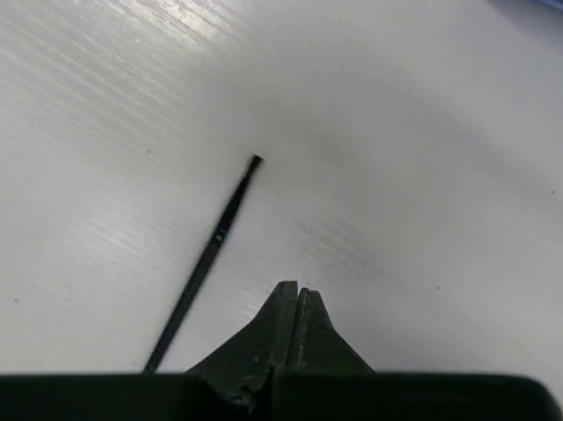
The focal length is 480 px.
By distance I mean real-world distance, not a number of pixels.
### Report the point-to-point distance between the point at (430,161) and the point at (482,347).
roughly 97 millimetres

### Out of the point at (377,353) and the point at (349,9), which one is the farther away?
Farther: the point at (377,353)

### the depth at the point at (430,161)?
Roughly 190 millimetres.

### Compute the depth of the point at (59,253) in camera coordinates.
188 millimetres or so.

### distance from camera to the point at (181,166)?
Looks like 183 millimetres.

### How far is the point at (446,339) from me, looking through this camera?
I'd estimate 214 millimetres.

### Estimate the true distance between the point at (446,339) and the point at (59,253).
Around 170 millimetres, point to point.

